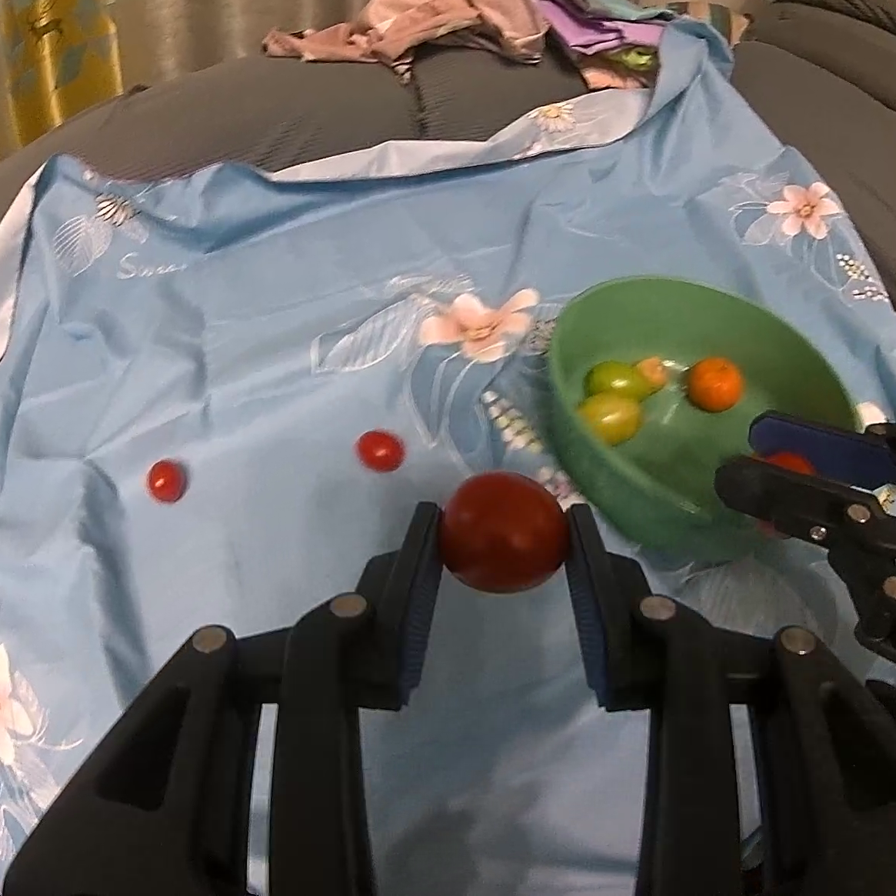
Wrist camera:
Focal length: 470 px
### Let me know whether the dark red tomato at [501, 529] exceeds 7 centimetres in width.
no

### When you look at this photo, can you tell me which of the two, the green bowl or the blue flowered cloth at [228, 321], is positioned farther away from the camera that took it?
blue flowered cloth

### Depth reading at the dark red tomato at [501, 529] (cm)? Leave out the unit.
10.2

